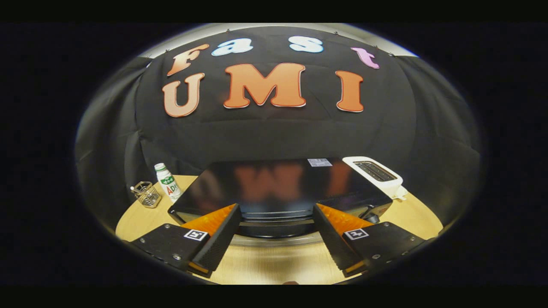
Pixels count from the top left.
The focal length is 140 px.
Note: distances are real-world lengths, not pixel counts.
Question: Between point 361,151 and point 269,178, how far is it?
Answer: Approximately 62.4 centimetres.

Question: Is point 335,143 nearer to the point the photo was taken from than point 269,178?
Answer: No.

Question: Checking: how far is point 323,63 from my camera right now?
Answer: Approximately 46.6 centimetres.

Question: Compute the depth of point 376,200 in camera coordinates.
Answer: Approximately 18.7 centimetres.

